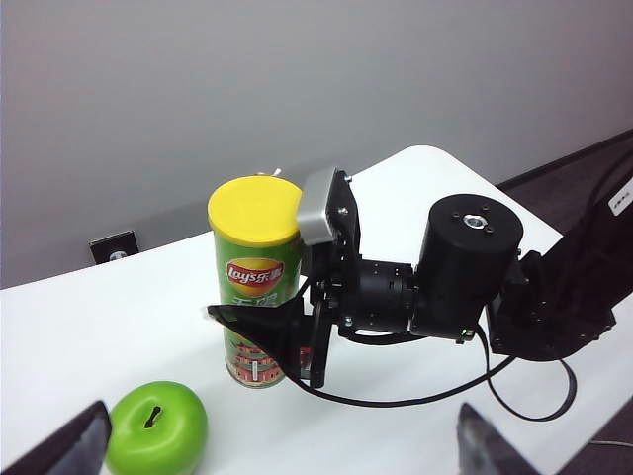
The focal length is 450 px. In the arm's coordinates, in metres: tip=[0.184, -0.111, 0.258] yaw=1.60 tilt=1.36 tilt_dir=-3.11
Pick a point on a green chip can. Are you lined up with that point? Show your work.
Green chip can: pixel (255, 298)
Going straight down, the gripper lands: below the picture
Gap right in the picture: about -0.039 m
Gap up in the picture: about 0.171 m
Picture right, in the arm's axes = (cos(yaw), sin(yaw)) = (cos(1.60), sin(1.60)) = (-0.029, 1.000)
Picture up, in the arm's axes = (-sin(yaw), cos(yaw)) = (-1.000, -0.029)
Move = gap right * picture right + gap up * picture up = -0.039 * (-0.029, 1.000) + 0.171 * (-1.000, -0.029) = (-0.170, -0.044) m
Goal = tip + move = (0.184, -0.111) + (-0.170, -0.044) = (0.014, -0.155) m
Distance to move = sqrt((-0.170)^2 + (-0.044)^2) = 0.176 m
Lined up (within 0.02 m)? 0.176 >= 0.02, so no
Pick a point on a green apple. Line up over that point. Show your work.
Green apple: pixel (159, 439)
Going straight down, the gripper lands: below the picture
Gap right in the picture: about -0.106 m
Gap up in the picture: about 0.106 m
Picture right, in the arm's axes = (cos(yaw), sin(yaw)) = (cos(1.60), sin(1.60)) = (-0.029, 1.000)
Picture up, in the arm's axes = (-sin(yaw), cos(yaw)) = (-1.000, -0.029)
Move = gap right * picture right + gap up * picture up = -0.106 * (-0.029, 1.000) + 0.106 * (-1.000, -0.029) = (-0.103, -0.109) m
Goal = tip + move = (0.184, -0.111) + (-0.103, -0.109) = (0.081, -0.220) m
Distance to move = sqrt((-0.103)^2 + (-0.109)^2) = 0.150 m
Lined up before moving (within 0.02 m)? 0.150 >= 0.02, so no
